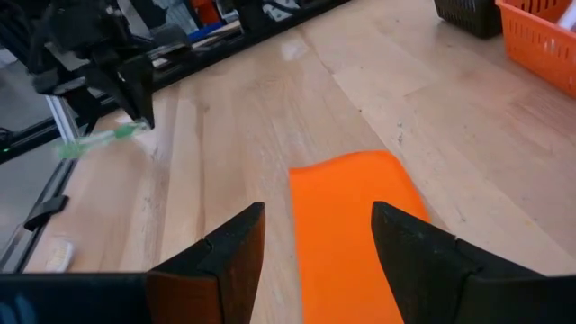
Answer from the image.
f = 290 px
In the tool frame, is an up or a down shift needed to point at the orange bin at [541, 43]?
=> up
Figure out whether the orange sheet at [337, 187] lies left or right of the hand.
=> right
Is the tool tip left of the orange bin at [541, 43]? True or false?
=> true
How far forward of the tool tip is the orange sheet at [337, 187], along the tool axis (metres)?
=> 0.133 m
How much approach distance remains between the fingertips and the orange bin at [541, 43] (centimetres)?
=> 15.8 cm
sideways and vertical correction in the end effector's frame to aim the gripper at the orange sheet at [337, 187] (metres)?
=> right by 0.030 m and down by 0.053 m
